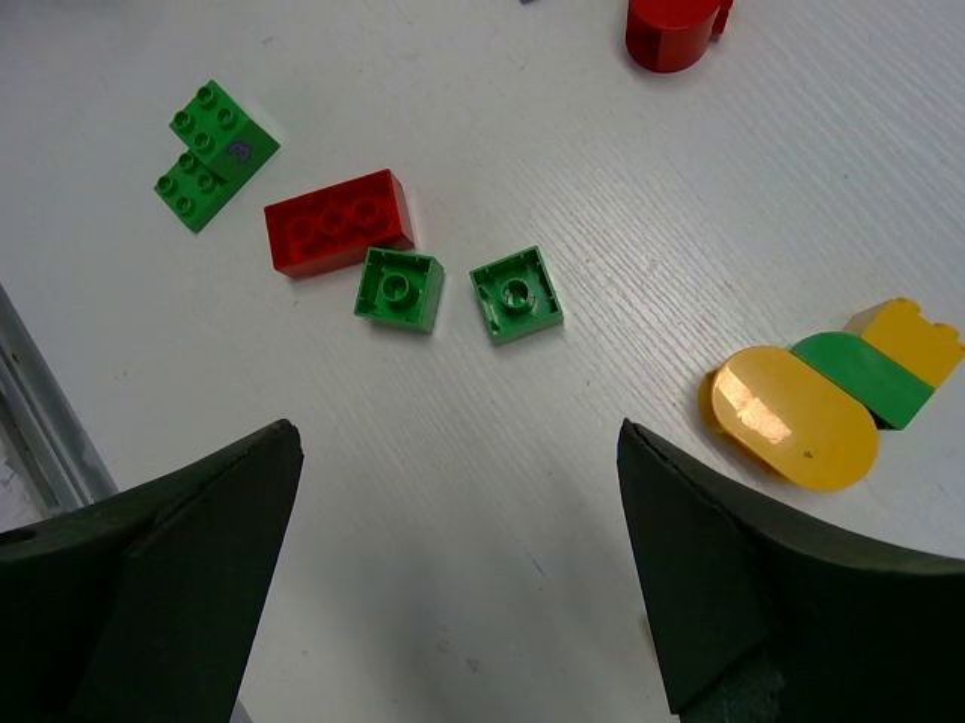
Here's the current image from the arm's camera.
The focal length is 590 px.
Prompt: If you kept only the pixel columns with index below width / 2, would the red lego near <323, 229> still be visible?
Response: Yes.

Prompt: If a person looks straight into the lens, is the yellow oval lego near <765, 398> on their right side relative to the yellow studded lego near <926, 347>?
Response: Yes.

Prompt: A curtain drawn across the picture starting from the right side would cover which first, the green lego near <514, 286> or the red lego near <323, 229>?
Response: The green lego.

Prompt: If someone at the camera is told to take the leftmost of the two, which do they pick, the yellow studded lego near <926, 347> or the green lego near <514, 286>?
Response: The green lego.

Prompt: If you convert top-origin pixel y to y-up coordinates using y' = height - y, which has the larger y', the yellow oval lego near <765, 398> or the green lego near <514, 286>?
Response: The green lego.

